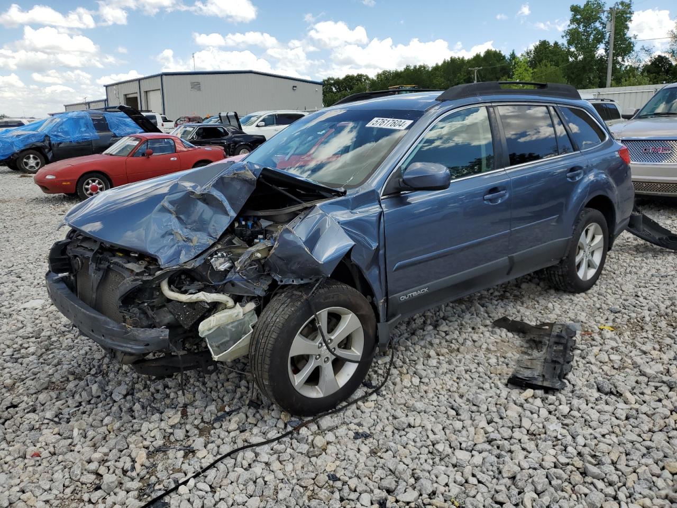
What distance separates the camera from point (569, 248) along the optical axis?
4500 millimetres

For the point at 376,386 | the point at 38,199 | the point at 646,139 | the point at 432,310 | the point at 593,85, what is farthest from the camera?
the point at 593,85

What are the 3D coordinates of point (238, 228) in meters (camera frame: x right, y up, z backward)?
(-0.59, 0.15, -3.08)

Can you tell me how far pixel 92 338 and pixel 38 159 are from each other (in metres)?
14.8

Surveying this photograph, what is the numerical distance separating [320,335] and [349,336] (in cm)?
28

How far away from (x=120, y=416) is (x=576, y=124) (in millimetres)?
4262

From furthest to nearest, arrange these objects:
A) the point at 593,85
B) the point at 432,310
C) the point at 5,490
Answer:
1. the point at 593,85
2. the point at 432,310
3. the point at 5,490

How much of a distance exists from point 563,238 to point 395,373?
1951mm

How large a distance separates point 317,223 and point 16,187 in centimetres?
1356

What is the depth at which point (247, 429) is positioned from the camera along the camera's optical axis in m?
2.97

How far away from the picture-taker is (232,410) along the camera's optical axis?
3154 millimetres

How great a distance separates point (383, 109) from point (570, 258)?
219 cm

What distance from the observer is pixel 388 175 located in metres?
3.21

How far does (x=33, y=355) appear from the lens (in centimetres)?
390

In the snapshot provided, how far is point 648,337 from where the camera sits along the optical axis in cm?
402

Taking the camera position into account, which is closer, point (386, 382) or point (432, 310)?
point (386, 382)

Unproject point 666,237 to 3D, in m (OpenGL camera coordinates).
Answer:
(3.83, 0.19, -6.09)

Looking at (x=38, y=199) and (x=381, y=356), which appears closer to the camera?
(x=381, y=356)

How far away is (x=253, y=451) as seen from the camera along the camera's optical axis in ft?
9.16

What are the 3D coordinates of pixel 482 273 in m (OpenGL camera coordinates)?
(1.05, -0.14, -3.79)

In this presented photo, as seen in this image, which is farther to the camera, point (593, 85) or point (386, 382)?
point (593, 85)

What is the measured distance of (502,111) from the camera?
12.9ft

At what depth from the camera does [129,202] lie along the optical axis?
3.19 metres
